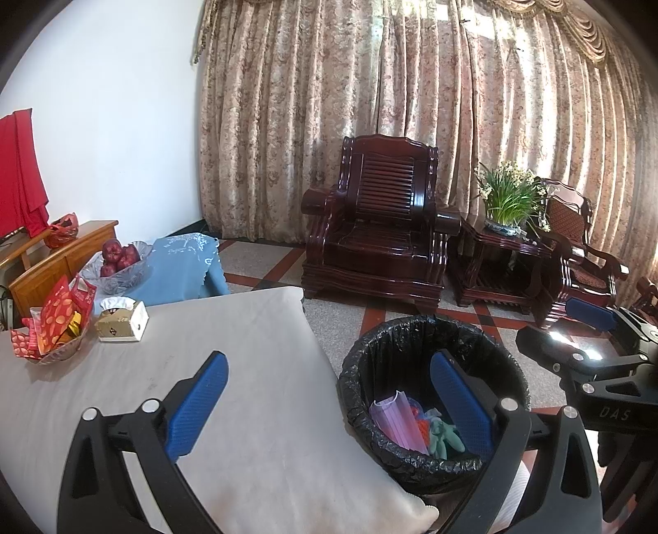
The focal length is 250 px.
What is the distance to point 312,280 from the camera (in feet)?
4.721

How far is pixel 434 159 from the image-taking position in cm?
149.3

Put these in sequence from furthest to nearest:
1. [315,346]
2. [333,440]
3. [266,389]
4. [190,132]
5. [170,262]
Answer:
1. [190,132]
2. [170,262]
3. [315,346]
4. [266,389]
5. [333,440]

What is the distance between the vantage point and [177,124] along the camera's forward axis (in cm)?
172.2

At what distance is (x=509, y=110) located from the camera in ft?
4.145

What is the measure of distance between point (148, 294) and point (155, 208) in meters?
1.744

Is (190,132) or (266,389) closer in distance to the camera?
(266,389)

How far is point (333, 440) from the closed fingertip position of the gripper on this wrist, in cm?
24.6

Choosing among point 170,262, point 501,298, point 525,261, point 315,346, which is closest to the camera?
point 315,346

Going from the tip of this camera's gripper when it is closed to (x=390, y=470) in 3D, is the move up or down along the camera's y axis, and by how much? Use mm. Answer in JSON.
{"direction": "down", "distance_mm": 209}

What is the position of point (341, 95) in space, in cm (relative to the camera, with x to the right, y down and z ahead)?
(9.7, -142.6, 157.7)

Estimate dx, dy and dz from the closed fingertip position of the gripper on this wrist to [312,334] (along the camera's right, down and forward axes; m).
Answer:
(-0.033, 0.076, 0.367)

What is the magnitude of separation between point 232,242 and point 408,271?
168.4 centimetres

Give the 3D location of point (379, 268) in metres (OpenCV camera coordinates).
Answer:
(0.263, -0.060, 1.299)

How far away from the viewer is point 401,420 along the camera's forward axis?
43.5 centimetres

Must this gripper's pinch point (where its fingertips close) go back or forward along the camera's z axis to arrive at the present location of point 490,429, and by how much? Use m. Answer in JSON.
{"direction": "back", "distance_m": 0.073}

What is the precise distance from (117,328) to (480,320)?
166.1 cm

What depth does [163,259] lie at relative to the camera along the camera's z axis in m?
0.762

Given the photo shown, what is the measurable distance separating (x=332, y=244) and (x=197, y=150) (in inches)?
77.66

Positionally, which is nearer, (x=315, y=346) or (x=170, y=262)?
(x=315, y=346)

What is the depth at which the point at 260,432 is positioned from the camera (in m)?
0.296

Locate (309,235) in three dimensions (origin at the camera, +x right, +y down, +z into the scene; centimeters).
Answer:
(-10.9, -23.8, 136.6)

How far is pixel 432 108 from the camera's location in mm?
1436

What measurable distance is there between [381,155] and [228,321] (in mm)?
1609

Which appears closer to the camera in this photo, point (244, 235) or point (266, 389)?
point (266, 389)

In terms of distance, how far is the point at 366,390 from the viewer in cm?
43.0

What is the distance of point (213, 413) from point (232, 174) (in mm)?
2178
